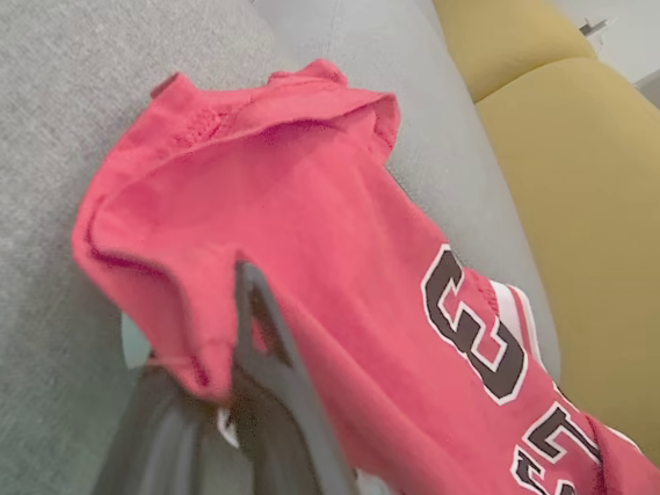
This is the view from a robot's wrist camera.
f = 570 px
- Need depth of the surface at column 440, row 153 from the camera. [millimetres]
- Close to 705 mm.
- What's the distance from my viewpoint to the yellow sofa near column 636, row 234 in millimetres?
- About 1003 mm from the camera.
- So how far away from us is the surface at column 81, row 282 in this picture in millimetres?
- Close to 120 mm.
